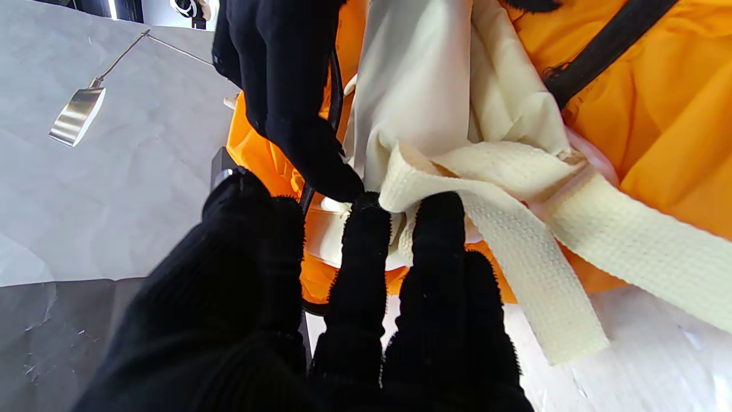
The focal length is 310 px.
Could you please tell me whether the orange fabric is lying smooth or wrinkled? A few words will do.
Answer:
Wrinkled and bunched up
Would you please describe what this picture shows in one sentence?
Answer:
Black-gloved fingers are handling cream fabric and woven straps on top of crumpled orange material, with a grey surface and a small shiny metallic piece off to the left.
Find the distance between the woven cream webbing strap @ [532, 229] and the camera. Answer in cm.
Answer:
About 10.9 cm
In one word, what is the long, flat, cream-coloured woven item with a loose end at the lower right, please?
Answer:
Strap
